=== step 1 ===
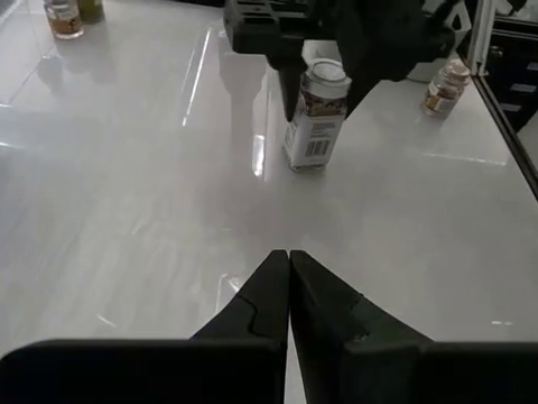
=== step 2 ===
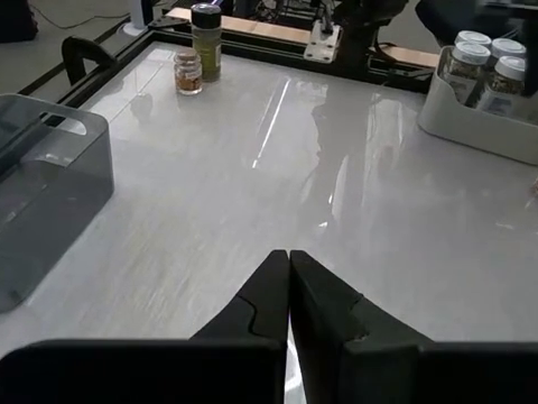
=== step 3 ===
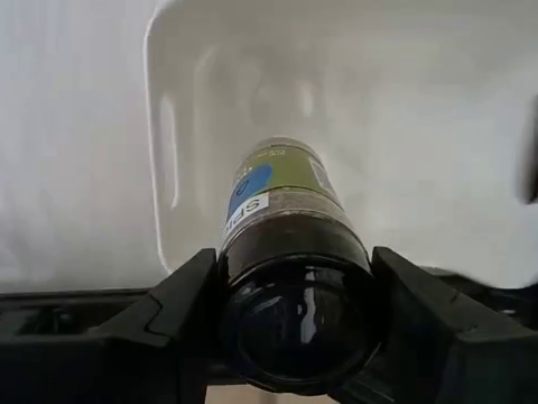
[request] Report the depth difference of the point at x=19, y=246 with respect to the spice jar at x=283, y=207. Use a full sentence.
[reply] How much farther the point at x=19, y=246 is than the spice jar at x=283, y=207 from the camera: 16.4 centimetres.
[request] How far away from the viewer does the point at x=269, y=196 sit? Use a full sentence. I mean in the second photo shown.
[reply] The point at x=269, y=196 sits 41.9 centimetres from the camera.
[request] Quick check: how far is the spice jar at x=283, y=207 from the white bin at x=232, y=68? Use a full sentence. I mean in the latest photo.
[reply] Taking depth into account, the spice jar at x=283, y=207 and the white bin at x=232, y=68 are 16.8 centimetres apart.
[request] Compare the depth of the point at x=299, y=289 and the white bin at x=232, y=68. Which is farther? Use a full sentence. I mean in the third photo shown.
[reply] Between the point at x=299, y=289 and the white bin at x=232, y=68, the object deeper in the scene is the white bin at x=232, y=68.
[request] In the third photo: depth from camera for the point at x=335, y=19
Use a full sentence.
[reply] The distance between the lens and the point at x=335, y=19 is 23.3 centimetres.
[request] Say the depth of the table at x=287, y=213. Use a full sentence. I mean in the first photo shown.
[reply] Along the camera's viewing axis, the table at x=287, y=213 is 35.3 centimetres out.
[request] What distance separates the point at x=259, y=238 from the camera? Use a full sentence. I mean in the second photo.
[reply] The distance between the lens and the point at x=259, y=238 is 37.4 centimetres.
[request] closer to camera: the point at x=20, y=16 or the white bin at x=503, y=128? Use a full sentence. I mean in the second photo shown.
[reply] Comparing the point at x=20, y=16 and the white bin at x=503, y=128, the smaller distance from the camera belongs to the white bin at x=503, y=128.
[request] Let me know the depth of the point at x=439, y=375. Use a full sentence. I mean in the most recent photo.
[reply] The depth of the point at x=439, y=375 is 6.4 centimetres.
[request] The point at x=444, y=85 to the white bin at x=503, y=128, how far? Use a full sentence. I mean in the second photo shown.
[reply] The point at x=444, y=85 and the white bin at x=503, y=128 are 9.8 centimetres apart.
